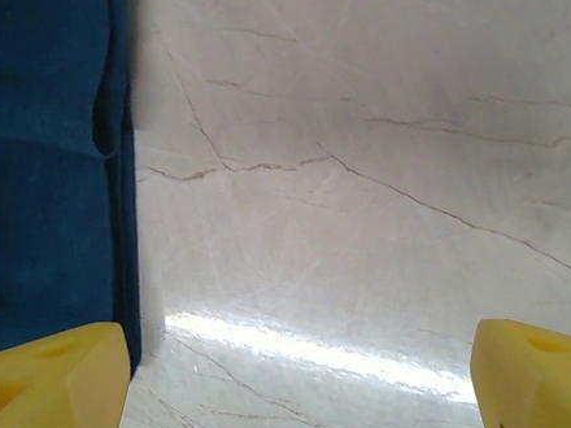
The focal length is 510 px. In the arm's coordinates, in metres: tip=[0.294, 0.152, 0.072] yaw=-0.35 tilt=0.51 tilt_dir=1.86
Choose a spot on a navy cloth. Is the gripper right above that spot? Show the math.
Navy cloth: at (8, 232)
Going straight down, the gripper lands at: (363, 263)
Offset right in the picture ≈ -0.138 m
Offset up in the picture ≈ 0.002 m
Picture right, in the arm's axes = (cos(yaw), sin(yaw)) = (cos(-0.35), sin(-0.35)) = (0.939, -0.343)
Picture up, in the arm's axes = (-sin(yaw), cos(yaw)) = (0.343, 0.939)
Move = offset right × picture right + offset up × picture up = -0.138 × (0.939, -0.343) + 0.002 × (0.343, 0.939) = (-0.129, 0.049) m
Target = tip + move = (0.294, 0.152) + (-0.129, 0.049) = (0.165, 0.201) m
Length of the move = √((-0.129)² + 0.049²) = 0.138 m
Lined up (within 0.02 m)? 0.138 ≥ 0.02, so no
